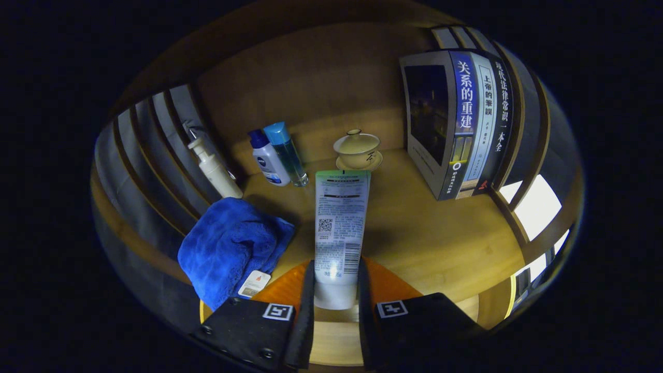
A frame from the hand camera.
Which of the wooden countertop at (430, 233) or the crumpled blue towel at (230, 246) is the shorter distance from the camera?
crumpled blue towel
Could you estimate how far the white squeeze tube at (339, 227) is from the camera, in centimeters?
11.8
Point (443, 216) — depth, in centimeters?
21.9
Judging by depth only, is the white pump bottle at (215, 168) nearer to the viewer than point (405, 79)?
No
